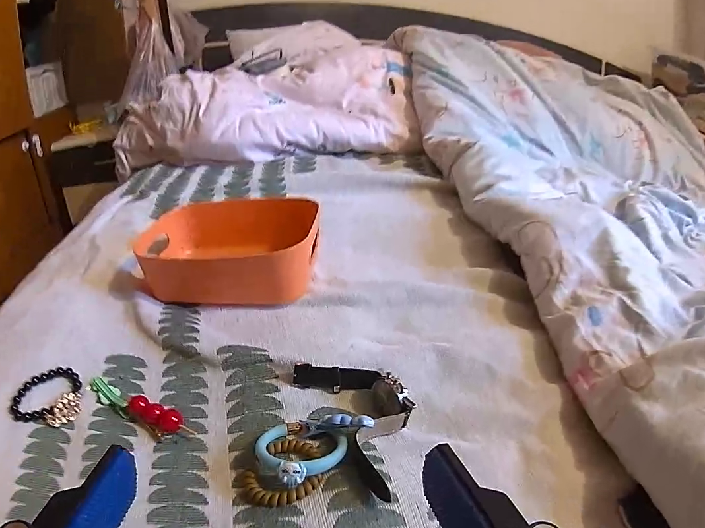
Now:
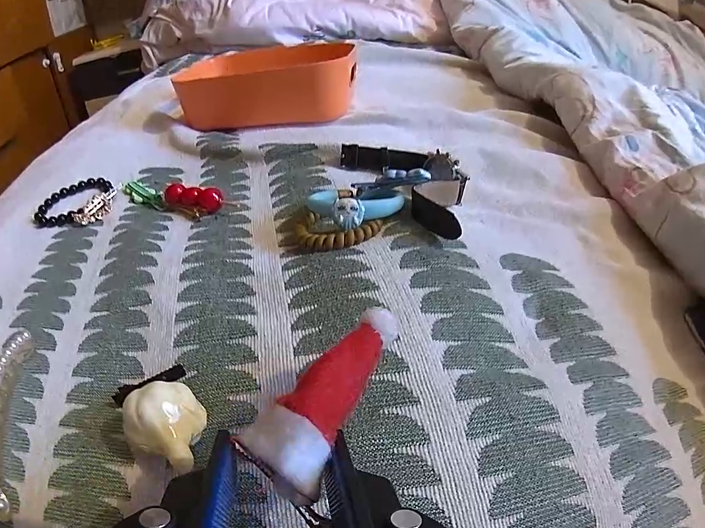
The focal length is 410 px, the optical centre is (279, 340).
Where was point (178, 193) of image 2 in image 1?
[141, 408]
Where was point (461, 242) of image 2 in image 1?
[393, 500]
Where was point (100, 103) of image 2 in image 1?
[78, 192]
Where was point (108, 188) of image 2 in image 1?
[76, 382]
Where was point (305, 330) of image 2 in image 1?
out of view
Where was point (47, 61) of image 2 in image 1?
[26, 144]
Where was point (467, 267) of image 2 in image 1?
[394, 526]
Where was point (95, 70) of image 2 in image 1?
[72, 158]
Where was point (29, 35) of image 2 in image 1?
[9, 117]
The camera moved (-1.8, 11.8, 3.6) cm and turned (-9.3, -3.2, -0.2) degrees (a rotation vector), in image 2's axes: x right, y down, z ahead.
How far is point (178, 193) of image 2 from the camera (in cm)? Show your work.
In image 1: (141, 408)
Lens distortion: too large to triangulate
Estimated depth ≈ 30.0 cm
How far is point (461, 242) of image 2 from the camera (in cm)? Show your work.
In image 1: (393, 500)
Lens distortion: too large to triangulate
Estimated depth ≈ 21.8 cm
